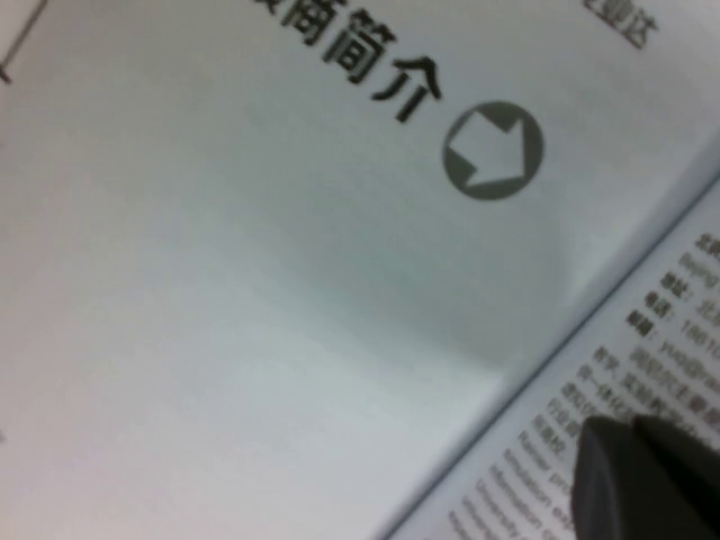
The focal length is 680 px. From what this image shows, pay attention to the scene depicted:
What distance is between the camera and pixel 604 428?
0.359 feet

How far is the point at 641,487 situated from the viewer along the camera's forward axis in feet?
0.295

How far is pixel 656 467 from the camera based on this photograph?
3.76 inches

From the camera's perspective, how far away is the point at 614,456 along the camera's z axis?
99mm

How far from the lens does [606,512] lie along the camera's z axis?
0.325 ft

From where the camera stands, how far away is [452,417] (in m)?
0.160

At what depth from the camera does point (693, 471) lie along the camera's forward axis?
94 mm

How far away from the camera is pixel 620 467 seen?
0.316ft
